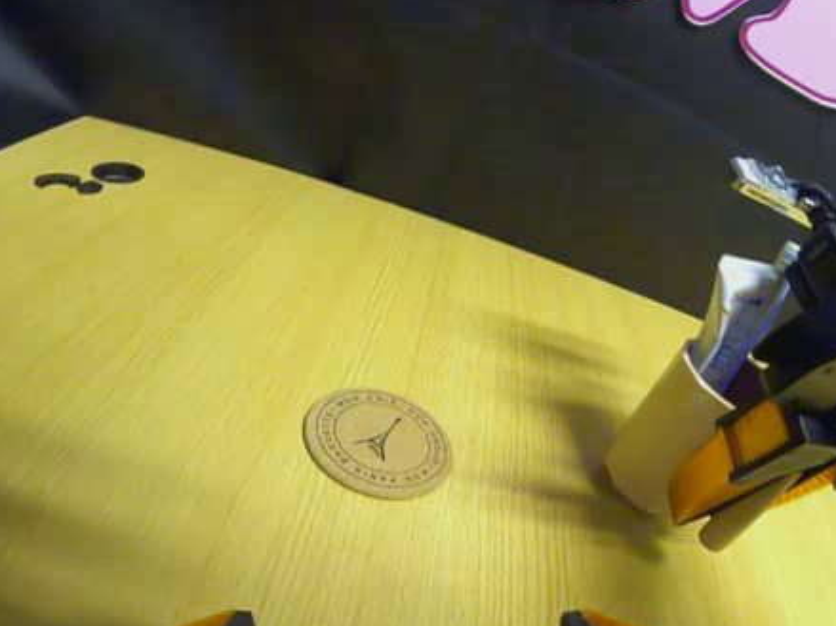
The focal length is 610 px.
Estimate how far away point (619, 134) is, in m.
0.527
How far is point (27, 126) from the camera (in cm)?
52.4
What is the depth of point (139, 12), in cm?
45.5
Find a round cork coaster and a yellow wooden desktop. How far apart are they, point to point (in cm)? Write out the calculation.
Round cork coaster: pixel (379, 442), depth ~ 34.3 cm
Yellow wooden desktop: pixel (2, 417), depth ~ 25.7 cm
Gap across the image ~ 19.1 cm
Depth gap = 34.3 - 25.7 = 8.6 cm
Straight-line distance = sqrt(gap across the image**2 + depth gap**2) = sqrt(19.1**2 + 8.6**2) = 20.9 cm
